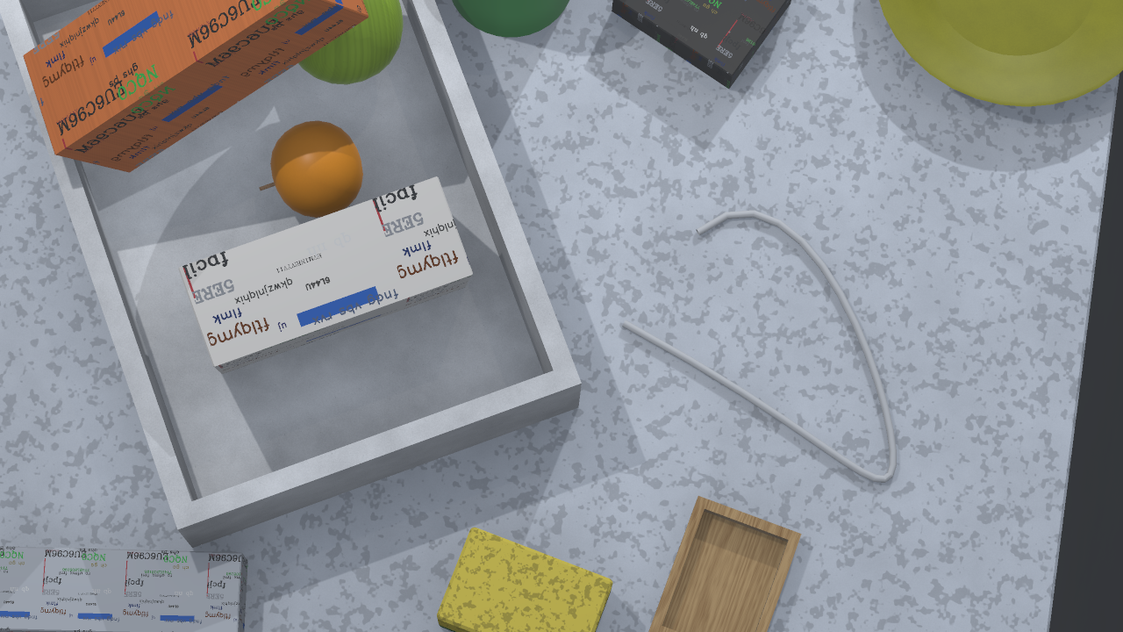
**Please determine how far apart the box at (326, 276) and the sponge at (519, 590) are.
[A] 23 cm
[B] 11 cm**
[A] 23 cm

**the depth at the box at (326, 276)?
[A] 109 cm
[B] 158 cm
[C] 75 cm**
[B] 158 cm

**How long would a straight line from point (856, 401) to point (342, 481) be?
[A] 33 cm
[B] 20 cm
[C] 55 cm**
[A] 33 cm

**Where along the depth axis is the sponge at (519, 590), counting from the camera?
[A] 53 cm
[B] 160 cm
[C] 92 cm
[D] 31 cm**
[B] 160 cm

**If I'm looking through this camera, how far away is point (357, 350)?
[A] 246 cm
[B] 167 cm
[C] 361 cm
[D] 114 cm**
[B] 167 cm

**What distance separates point (856, 401) from the camera?
[A] 167 cm
[B] 118 cm**
[A] 167 cm

